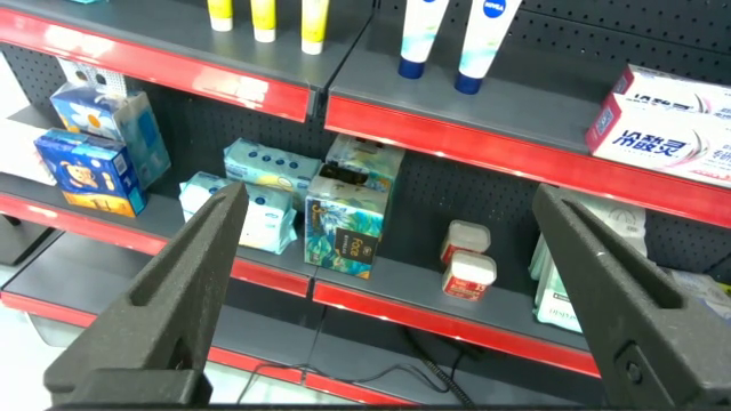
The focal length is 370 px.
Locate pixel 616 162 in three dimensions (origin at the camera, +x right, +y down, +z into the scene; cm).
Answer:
(28.4, -5.6, 42.4)

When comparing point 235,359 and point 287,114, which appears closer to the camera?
point 287,114

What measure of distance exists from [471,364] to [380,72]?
0.859 meters

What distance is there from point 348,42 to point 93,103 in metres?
0.503

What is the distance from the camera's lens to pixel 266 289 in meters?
1.081

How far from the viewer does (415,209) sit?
90.0 cm

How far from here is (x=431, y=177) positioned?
865mm

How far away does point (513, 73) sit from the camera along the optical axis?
547 millimetres

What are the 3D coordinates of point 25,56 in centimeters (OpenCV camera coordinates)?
(-75.4, -34.2, 81.6)

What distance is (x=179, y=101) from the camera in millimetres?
840

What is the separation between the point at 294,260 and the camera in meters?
0.737

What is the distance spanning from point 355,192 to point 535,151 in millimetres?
288

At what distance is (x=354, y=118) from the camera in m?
0.441

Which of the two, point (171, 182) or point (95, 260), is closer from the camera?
point (171, 182)

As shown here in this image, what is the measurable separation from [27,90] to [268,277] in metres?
0.778

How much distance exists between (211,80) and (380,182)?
31.8 cm

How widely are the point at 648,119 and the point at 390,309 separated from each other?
501 mm

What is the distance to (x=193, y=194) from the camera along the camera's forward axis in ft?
2.268

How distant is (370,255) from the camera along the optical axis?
2.223 ft

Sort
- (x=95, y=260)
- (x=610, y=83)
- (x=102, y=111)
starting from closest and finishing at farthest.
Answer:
1. (x=610, y=83)
2. (x=102, y=111)
3. (x=95, y=260)

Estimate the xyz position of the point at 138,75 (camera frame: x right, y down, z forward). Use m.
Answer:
(-0.285, -0.169, 0.460)

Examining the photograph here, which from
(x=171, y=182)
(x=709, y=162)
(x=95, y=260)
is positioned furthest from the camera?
(x=95, y=260)

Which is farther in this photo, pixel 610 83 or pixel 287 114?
pixel 610 83
